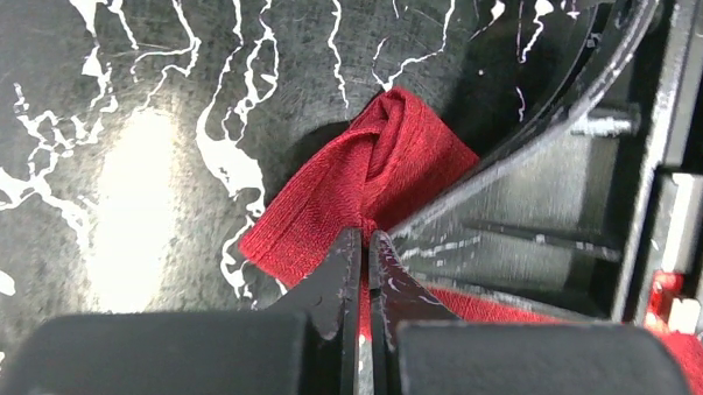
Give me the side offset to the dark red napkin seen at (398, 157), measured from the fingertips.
1 cm right.
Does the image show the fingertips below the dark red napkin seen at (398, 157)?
Yes.
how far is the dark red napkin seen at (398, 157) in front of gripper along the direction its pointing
3 cm.
